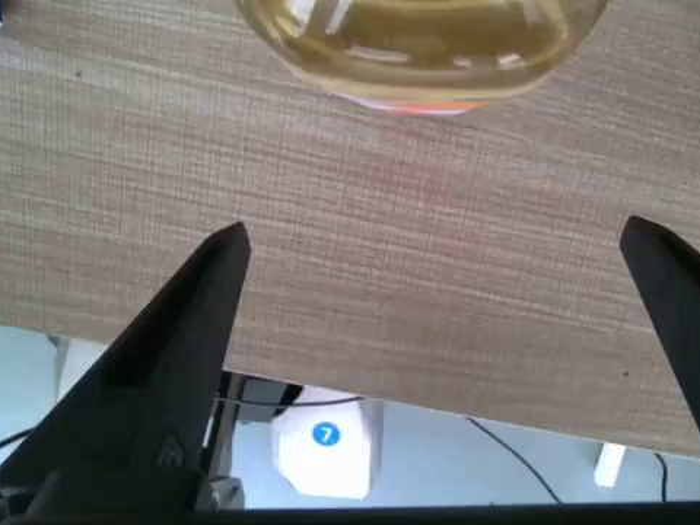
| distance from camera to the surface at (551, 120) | 20.2 cm |
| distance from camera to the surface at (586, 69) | 19.5 cm |
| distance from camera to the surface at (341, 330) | 23.8 cm |
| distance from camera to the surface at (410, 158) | 21.2 cm |
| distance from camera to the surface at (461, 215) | 21.7 cm |
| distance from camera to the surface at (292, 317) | 23.9 cm |
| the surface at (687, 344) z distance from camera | 9.1 cm |
